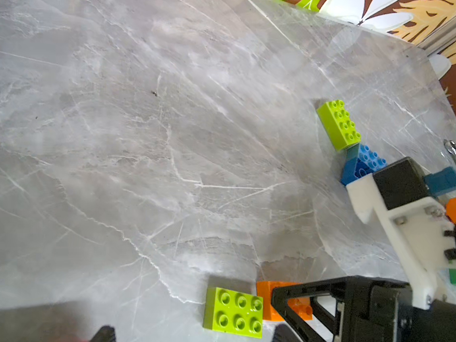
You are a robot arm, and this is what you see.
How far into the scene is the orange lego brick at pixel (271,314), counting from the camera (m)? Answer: 0.238 m
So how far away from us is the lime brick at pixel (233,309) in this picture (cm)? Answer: 22.7 cm
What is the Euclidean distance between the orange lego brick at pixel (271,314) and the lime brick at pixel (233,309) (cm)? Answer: 3.8 cm
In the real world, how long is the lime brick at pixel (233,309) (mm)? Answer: 51 mm
